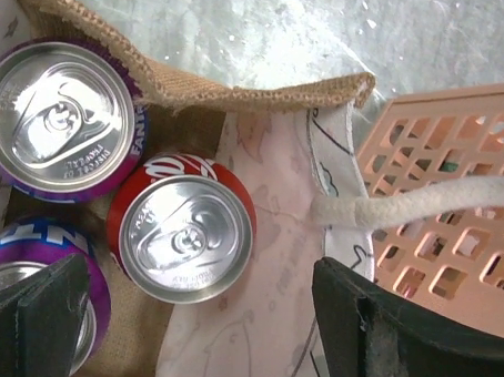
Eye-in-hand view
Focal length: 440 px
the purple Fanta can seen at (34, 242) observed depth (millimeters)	174
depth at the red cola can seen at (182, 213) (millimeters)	174
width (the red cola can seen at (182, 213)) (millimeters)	62
